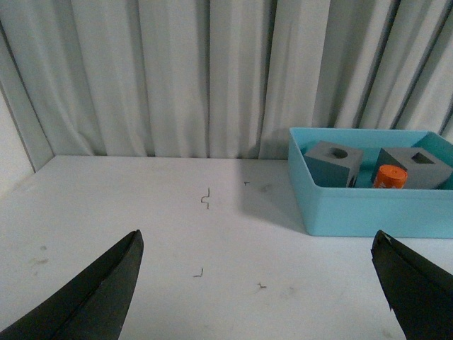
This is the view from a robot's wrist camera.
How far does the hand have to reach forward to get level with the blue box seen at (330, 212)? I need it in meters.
0.274
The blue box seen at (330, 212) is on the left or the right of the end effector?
right
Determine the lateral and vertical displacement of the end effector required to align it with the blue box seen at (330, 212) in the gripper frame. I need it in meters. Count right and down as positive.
[0.155, 0.202]
